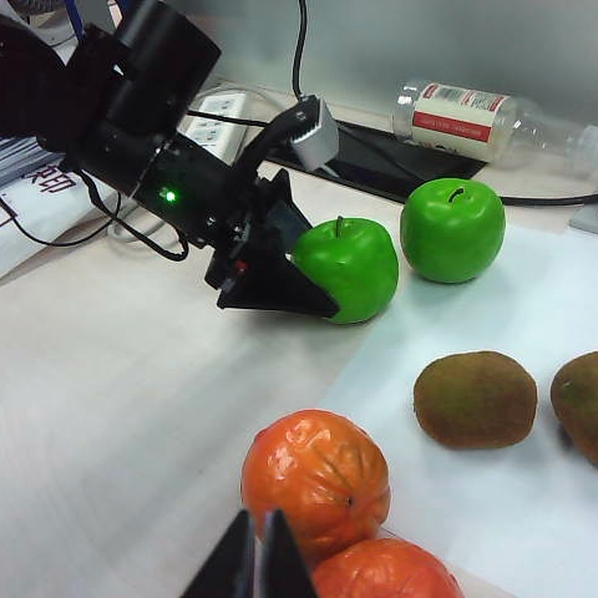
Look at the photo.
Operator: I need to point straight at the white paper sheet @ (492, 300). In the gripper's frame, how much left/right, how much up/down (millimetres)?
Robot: right: 141 millimetres / down: 149 millimetres
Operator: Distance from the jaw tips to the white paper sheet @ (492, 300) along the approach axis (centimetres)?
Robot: roughly 31.2 centimetres
